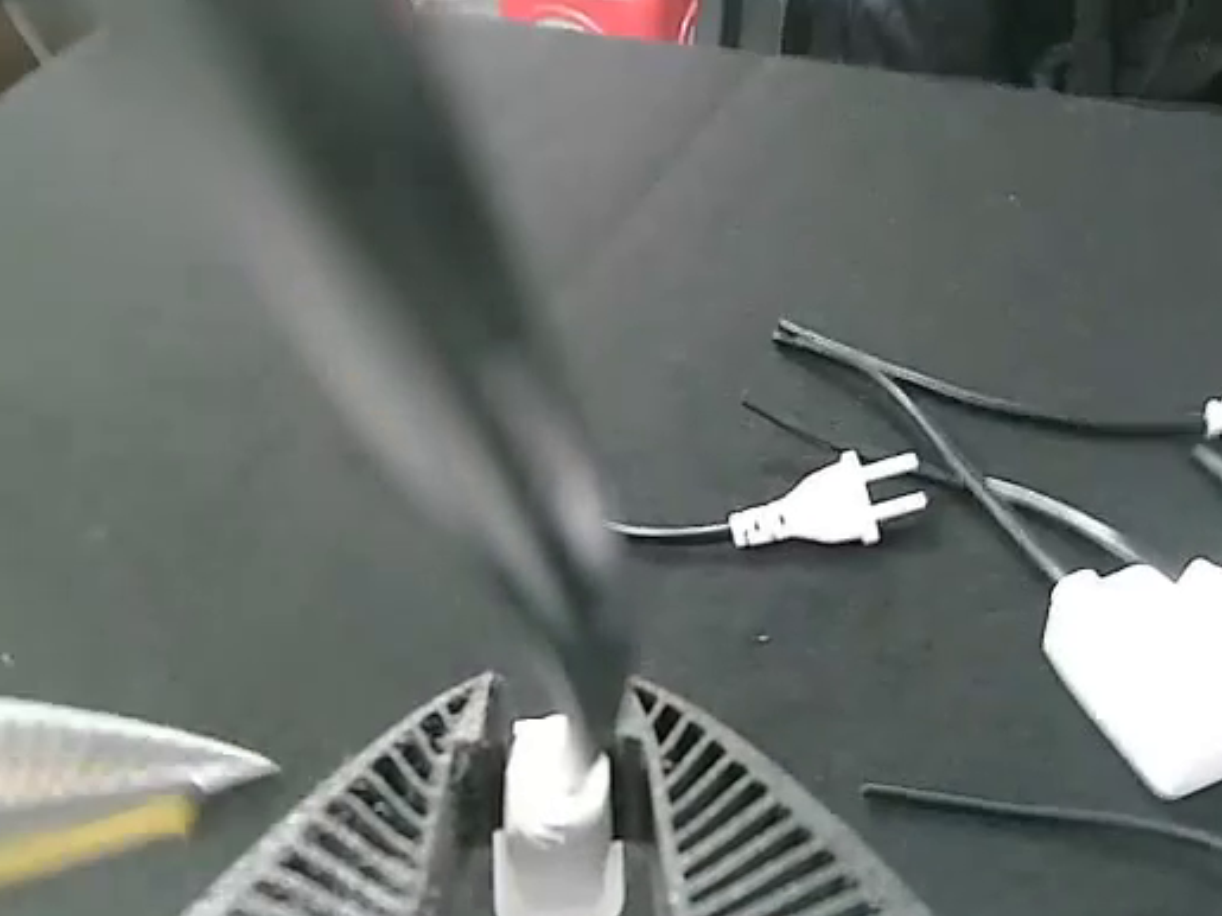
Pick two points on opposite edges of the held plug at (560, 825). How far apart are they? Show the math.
Actual span: about 1.3 cm
Opposite edges: (499, 829), (612, 823)
Apparent span = sqrt((612 - 499)^2 + (829 - 823)^2) = 113 px
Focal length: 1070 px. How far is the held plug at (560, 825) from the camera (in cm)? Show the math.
Depth = focal length * actual span / apparent span = 1070 * 1.3 / 113 = 12.3 cm
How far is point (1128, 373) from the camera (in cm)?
31.2
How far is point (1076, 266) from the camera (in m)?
0.343
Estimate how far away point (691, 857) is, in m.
0.098
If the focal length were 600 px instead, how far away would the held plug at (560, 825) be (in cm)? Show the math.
Depth = focal length * actual span / apparent span = 600 * 1.3 / 113 = 6.9 cm
